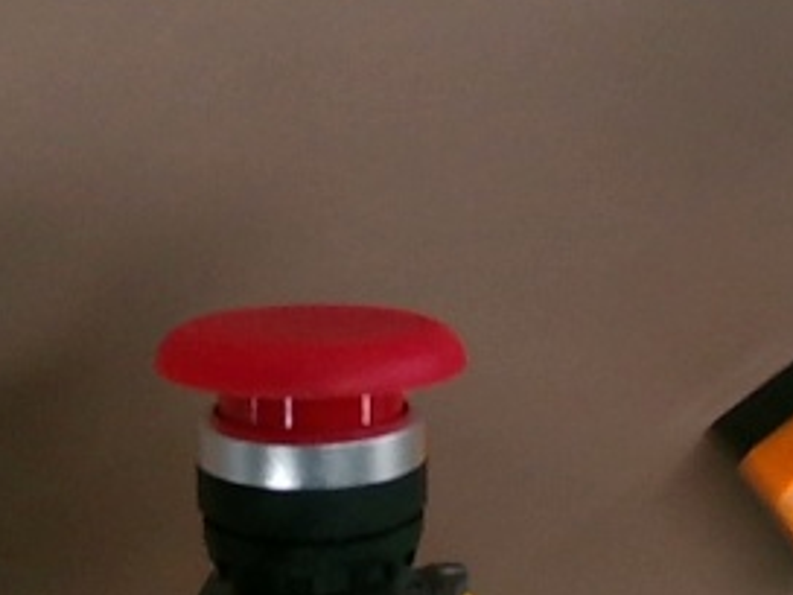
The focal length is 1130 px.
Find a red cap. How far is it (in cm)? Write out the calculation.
Location: (298, 374)
Endpoints: (161, 373), (456, 373)
Span in the image = 456 - 161 = 295 px
Real span ≈ 3.7 cm
Distance from the camera = focal length × real span / span in the image = 1130 × 3.7 / 295 = 14.2 cm
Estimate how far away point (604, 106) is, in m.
0.41
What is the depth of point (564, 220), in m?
0.42
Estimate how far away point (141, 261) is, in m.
0.40
